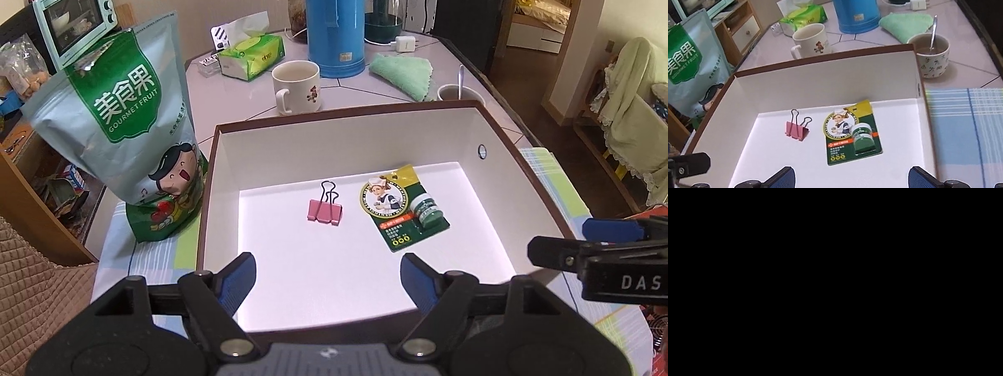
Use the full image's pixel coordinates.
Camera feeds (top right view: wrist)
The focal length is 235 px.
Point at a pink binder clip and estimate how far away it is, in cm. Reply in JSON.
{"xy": [797, 131], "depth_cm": 41.3}
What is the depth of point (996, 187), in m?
0.08
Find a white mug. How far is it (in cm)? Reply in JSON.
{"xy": [812, 40], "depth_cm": 51.8}
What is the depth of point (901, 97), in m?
0.42
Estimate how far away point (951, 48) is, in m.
0.51
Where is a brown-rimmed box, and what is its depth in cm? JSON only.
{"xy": [829, 77], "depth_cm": 40.0}
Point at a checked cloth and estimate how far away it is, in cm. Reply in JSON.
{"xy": [985, 129], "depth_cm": 33.9}
